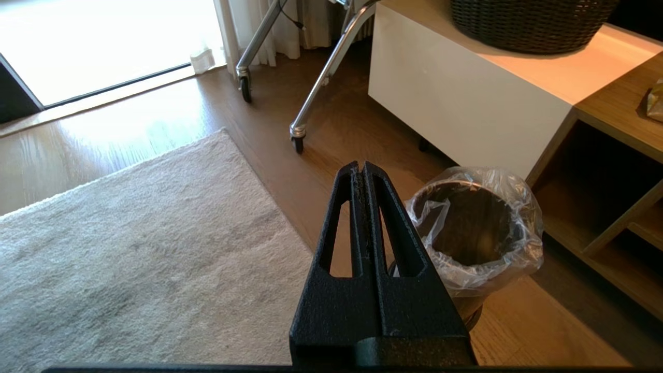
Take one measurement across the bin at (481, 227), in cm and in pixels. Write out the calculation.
True span ≈ 24.0 cm
Opposite edges: (450, 168), (511, 282)
Span in the image = √((511 − 450)² + (282 − 168)²) = 129 px
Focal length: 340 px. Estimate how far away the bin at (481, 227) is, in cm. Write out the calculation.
Depth = focal length × true span ÷ span in the image = 340 × 24.0 ÷ 129 = 63.3 cm
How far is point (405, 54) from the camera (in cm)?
93.2
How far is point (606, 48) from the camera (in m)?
0.75
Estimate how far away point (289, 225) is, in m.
0.96
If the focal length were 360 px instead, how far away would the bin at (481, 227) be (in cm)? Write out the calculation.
Depth = focal length × true span ÷ span in the image = 360 × 24.0 ÷ 129 = 67.0 cm
